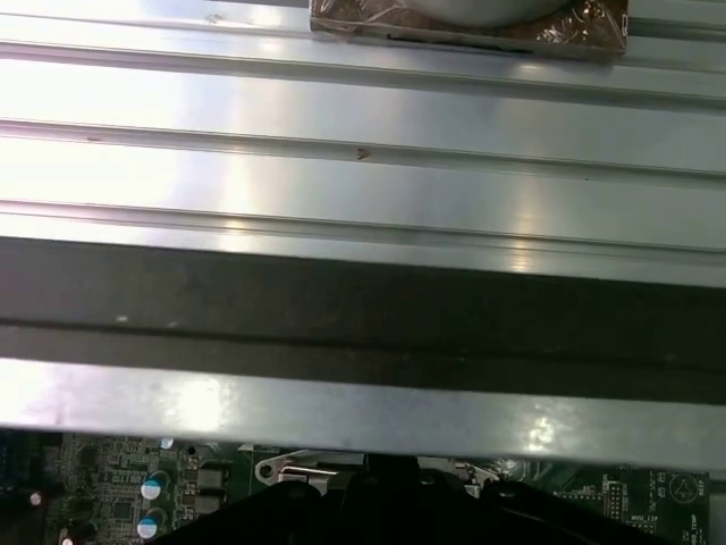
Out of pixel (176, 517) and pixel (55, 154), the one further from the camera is pixel (55, 154).
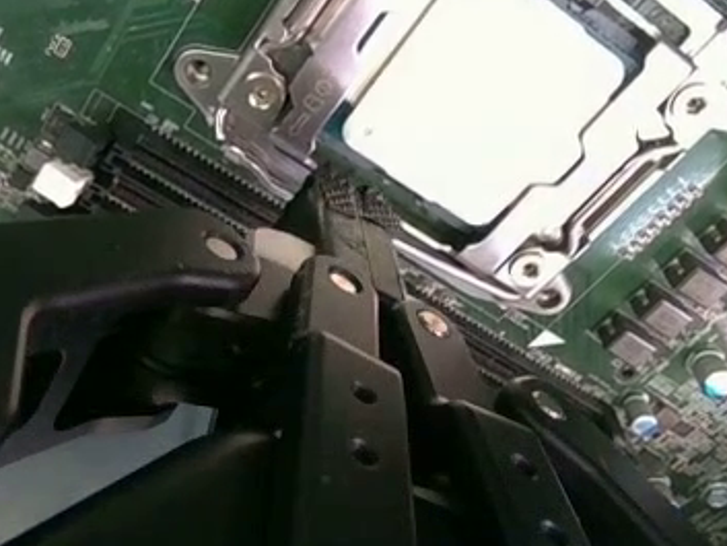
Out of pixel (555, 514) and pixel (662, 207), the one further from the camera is pixel (662, 207).
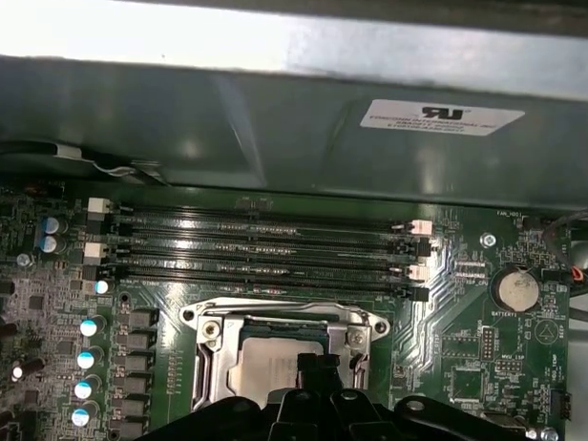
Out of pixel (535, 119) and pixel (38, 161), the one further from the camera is pixel (38, 161).
